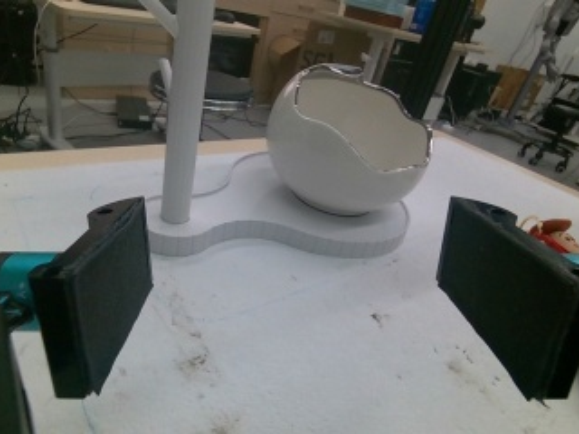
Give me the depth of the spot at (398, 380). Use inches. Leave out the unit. 8.5
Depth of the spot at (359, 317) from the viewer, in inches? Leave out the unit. 10.0
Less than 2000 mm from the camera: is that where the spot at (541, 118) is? no
